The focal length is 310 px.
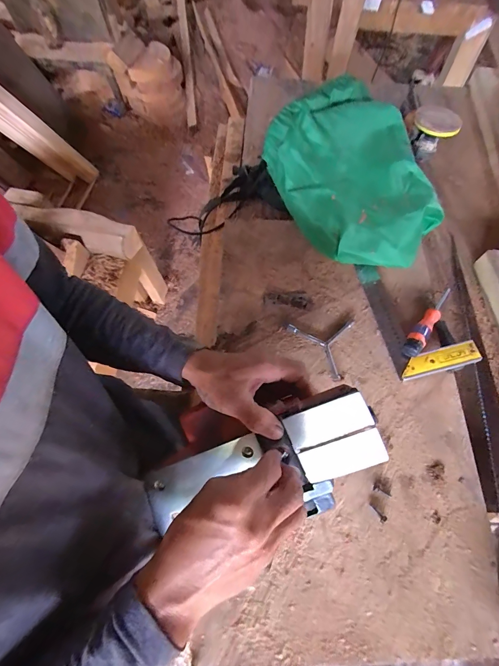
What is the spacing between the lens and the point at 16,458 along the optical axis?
0.23m

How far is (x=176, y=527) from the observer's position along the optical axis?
247mm

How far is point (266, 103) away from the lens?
3.197ft

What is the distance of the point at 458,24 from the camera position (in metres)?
1.34

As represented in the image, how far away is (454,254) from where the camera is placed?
691 millimetres

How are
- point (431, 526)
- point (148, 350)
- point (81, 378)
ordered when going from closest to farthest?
point (81, 378), point (148, 350), point (431, 526)

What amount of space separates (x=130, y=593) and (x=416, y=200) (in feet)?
2.19

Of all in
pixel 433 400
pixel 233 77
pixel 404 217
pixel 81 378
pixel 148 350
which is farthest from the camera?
pixel 233 77

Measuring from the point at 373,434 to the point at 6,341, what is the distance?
318 millimetres

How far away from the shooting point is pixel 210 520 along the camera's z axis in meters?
0.23

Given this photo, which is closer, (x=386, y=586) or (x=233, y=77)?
(x=386, y=586)

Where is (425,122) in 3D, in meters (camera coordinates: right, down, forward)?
(0.412, -0.486, 0.698)

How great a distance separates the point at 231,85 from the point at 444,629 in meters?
2.90

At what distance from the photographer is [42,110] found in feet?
6.81

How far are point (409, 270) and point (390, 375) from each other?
0.771ft

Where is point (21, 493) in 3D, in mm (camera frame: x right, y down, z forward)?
(-161, 115, 235)

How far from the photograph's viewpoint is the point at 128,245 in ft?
3.66

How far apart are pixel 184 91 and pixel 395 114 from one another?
2.08 meters

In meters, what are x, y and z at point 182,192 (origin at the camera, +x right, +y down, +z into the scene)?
(-0.404, -0.876, 2.005)

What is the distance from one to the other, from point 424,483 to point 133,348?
452mm

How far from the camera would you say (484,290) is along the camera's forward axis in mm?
622

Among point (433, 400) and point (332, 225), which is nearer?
point (433, 400)

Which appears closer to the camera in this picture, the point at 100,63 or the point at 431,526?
the point at 431,526
